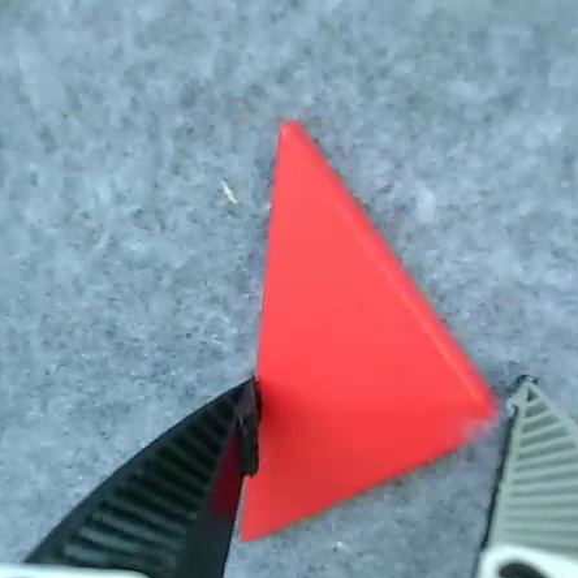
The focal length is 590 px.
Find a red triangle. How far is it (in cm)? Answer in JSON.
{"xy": [370, 389], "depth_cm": 12.4}
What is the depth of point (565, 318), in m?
0.120
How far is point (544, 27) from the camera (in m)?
0.102
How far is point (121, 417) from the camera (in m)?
0.148
